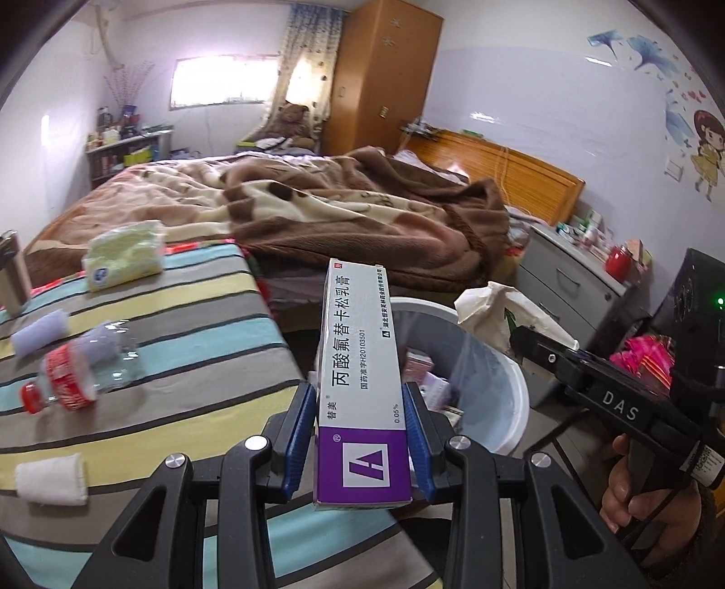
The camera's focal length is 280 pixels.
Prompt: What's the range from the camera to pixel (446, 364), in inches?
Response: Its depth is about 15.3 in.

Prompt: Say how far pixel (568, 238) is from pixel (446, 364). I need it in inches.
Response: Around 28.9 in.

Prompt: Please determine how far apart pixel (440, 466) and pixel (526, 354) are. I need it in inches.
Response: Approximately 4.4 in.

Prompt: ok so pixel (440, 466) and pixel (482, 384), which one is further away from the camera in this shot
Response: It's pixel (482, 384).

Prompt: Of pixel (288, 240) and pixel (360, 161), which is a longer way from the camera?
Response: Pixel (360, 161) is the more distant one.

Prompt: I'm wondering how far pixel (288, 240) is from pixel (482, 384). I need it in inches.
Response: Best guess: 16.9 in.

